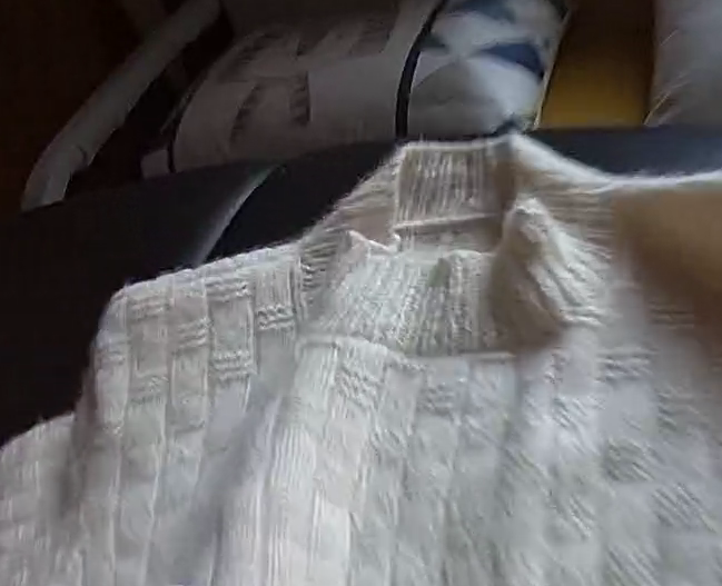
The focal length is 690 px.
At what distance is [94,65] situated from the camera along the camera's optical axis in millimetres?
1393

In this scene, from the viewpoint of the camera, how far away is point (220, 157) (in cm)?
77.7

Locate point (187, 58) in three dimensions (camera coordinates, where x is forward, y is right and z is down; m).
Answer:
(1.003, -0.276, -0.366)

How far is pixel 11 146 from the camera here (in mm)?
1228

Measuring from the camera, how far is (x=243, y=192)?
46.7 cm

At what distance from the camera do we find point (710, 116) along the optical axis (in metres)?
0.55

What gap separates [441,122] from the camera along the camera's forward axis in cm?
64.4

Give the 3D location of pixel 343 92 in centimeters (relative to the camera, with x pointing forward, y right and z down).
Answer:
(70.4, -2.3, -21.1)

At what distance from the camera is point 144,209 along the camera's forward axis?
20.81 inches

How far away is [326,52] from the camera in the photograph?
2.526 ft

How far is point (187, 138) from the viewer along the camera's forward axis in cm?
80.6

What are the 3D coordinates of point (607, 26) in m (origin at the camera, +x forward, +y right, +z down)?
(0.765, 0.288, -0.339)
